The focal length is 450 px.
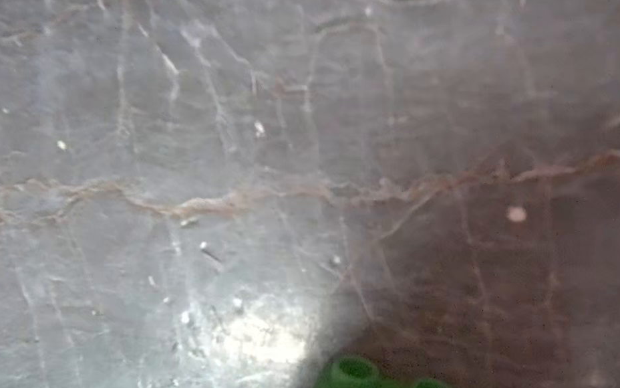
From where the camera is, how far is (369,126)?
0.09m

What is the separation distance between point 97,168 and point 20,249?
30 millimetres

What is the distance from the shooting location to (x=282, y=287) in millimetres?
99

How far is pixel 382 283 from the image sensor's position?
3.62 inches

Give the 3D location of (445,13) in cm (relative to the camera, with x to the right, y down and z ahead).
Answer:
(2.5, -3.0, 8.2)

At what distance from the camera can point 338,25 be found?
0.09 metres

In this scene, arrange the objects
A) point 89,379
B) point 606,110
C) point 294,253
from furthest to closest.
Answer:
point 89,379
point 294,253
point 606,110

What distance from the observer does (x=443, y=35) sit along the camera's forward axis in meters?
0.08

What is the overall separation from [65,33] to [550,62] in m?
0.10

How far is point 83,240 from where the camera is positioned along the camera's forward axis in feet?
0.37

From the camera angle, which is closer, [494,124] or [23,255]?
[494,124]

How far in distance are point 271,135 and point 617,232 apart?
6.9 cm

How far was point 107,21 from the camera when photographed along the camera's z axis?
0.10m

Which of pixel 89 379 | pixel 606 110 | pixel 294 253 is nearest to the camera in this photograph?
pixel 606 110

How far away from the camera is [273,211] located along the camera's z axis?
98mm

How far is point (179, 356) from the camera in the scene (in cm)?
11.0

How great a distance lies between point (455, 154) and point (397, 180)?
0.01 m

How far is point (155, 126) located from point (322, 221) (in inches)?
1.59

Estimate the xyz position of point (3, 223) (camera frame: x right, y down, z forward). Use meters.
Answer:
(-0.072, 0.008, 0.119)

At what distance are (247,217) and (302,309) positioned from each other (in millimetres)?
22

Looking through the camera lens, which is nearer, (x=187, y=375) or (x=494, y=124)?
(x=494, y=124)

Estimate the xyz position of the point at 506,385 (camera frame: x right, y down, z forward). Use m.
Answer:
(0.041, 0.037, 0.086)

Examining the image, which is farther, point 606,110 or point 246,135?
point 246,135
